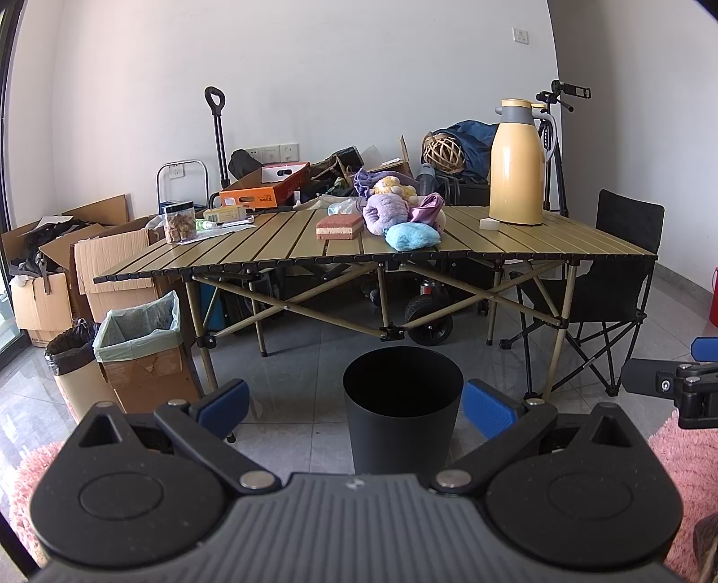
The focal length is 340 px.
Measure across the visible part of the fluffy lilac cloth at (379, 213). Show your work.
True size ~ 8.0 cm
Opposite edges: (365, 222), (403, 200)
Size in pixels = sqrt((403 - 365)**2 + (222 - 200)**2) = 44 px
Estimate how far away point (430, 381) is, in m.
0.682
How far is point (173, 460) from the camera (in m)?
0.060
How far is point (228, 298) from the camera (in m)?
1.272
